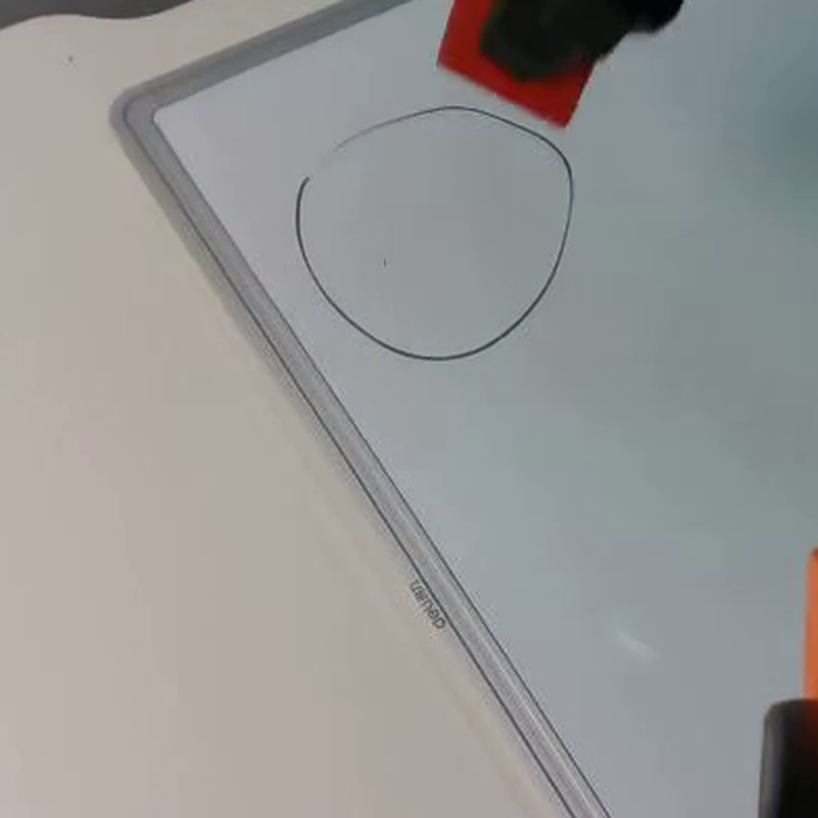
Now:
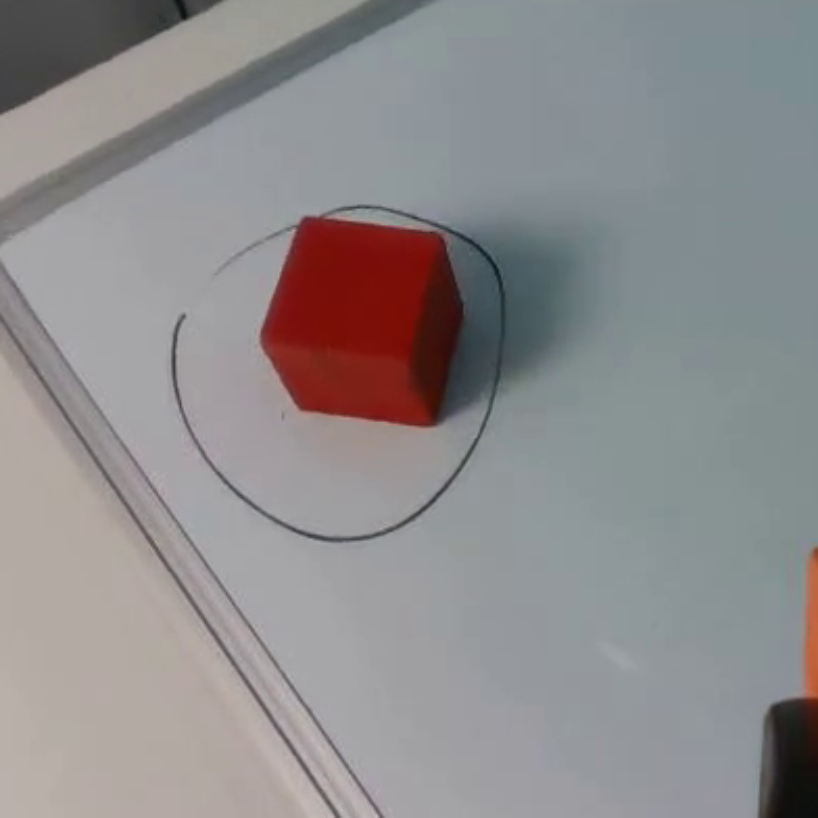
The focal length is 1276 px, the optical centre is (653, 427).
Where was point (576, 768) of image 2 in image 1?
[606, 541]
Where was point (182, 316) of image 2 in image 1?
[306, 178]
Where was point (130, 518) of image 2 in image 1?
[255, 328]
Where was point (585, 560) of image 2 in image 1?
[623, 390]
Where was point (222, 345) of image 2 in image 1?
[337, 204]
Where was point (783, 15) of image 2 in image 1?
out of view
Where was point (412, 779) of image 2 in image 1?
[473, 538]
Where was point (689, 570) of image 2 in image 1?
[707, 405]
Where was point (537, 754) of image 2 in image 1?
[575, 528]
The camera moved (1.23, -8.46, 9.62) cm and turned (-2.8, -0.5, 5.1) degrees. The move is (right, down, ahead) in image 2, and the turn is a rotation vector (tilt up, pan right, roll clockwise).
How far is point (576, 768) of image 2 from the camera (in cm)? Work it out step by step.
Same point in image 1: (606, 541)
Lens distortion: small
With the camera's turn undone = (606, 541) rotated by (2.8, 0.5, -5.1) degrees = (625, 482)
Disparity in y = 482 − 768 = -286 px
Pixels from centre = 482 − 427 = 55 px
Depth = (focal length × move down − pixels from centre × move ahead) ÷ disparity = (1276 × (-8.46) − 55 × 9.62) ÷ (-286) = (-10794.96 − 529.1) ÷ (-286) = -11324.06 ÷ (-286) = 39.6 cm
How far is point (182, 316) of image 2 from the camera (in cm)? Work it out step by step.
Same point in image 1: (306, 178)
Lens distortion: small
With the camera's turn undone = (306, 178) rotated by (2.8, 0.5, -5.1) degrees = (291, 145)
Disparity in y = 145 − 316 = -171 px
Pixels from centre = 145 − 427 = -282 px
Depth = (focal length × move down − pixels from centre × move ahead) ÷ disparity = (1276 × (-8.46) − (-282) × 9.62) ÷ (-171) = (-10794.96 − (-2712.84)) ÷ (-171) = -8082.12 ÷ (-171) = 47.3 cm
